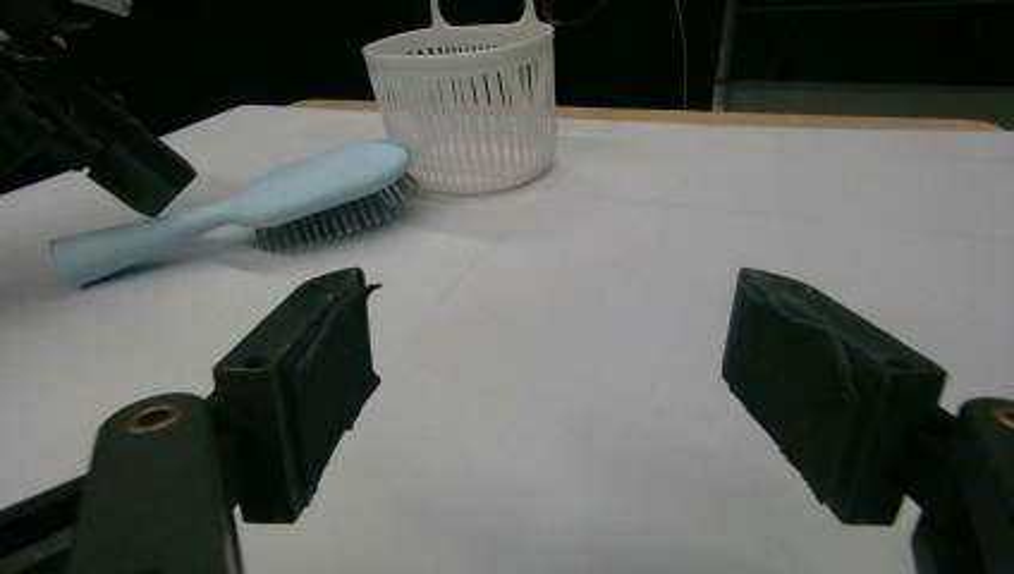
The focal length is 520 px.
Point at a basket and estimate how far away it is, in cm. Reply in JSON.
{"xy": [460, 77], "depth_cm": 30.9}
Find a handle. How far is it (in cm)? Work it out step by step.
Position in the image: (89, 257)
Opposite edges: (133, 222), (141, 259)
Size in the image = √((141 - 133)² + (259 - 222)²) = 38 px
True size ≈ 2.4 cm
Depth = focal length · true size / size in the image = 520 · 2.4 / 38 = 32.8 cm
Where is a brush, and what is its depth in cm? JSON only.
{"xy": [326, 197], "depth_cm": 31.1}
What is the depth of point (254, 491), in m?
0.068
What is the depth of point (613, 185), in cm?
35.0
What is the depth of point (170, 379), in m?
0.236
